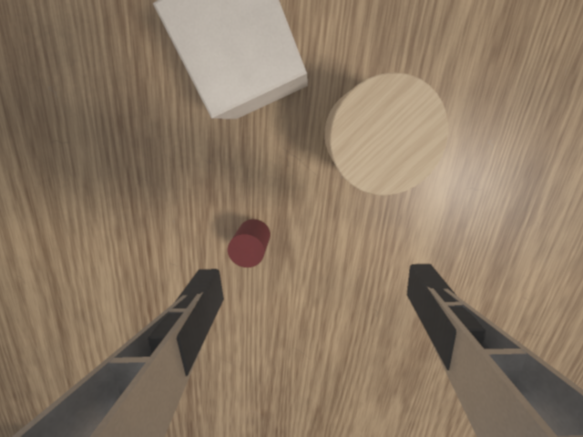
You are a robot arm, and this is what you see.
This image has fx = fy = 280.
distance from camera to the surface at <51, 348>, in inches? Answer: About 10.0in
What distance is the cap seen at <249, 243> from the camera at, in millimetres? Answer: About 177mm
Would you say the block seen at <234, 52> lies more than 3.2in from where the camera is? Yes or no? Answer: Yes
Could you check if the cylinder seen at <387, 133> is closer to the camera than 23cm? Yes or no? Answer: Yes
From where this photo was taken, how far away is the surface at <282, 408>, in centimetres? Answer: About 26.5cm
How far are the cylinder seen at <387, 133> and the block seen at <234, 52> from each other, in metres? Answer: About 0.077m
